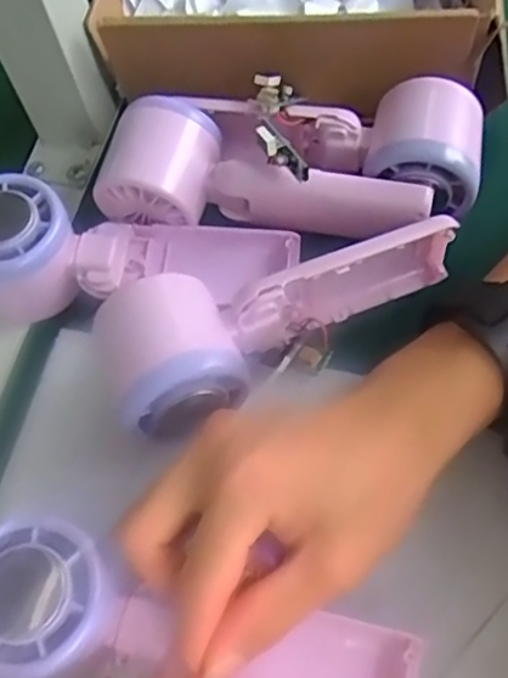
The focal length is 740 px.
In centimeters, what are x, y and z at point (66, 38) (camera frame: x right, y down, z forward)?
(-9.6, -15.3, 37.4)

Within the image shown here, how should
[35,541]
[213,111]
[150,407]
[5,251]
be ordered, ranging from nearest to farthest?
[35,541], [150,407], [5,251], [213,111]

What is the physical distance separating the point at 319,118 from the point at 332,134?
1.0 cm

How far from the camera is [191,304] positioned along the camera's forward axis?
0.320 meters

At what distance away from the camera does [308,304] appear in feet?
1.146

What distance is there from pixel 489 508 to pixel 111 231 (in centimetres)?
21.7

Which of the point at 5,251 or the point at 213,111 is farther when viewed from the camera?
the point at 213,111

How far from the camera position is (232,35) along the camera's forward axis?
0.371 meters

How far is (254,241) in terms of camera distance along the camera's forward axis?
0.370m

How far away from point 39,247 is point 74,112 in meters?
0.103

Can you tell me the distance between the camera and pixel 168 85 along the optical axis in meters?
0.413

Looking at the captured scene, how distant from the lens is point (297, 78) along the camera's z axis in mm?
396

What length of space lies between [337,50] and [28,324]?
21.2 centimetres

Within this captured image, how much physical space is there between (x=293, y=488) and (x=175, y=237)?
16.9cm

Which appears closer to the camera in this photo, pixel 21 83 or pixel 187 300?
pixel 187 300

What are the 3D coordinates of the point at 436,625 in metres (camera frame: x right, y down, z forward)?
(0.071, 0.111, 0.289)

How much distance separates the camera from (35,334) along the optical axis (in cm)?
37.3

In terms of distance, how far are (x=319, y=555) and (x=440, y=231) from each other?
0.155m

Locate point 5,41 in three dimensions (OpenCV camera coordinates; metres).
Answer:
(-0.126, -0.151, 0.374)

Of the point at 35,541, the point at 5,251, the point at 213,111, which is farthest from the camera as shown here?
the point at 213,111

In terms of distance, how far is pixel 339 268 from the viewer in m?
0.317

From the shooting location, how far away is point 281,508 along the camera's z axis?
0.249m

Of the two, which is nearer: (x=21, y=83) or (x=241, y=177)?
(x=241, y=177)
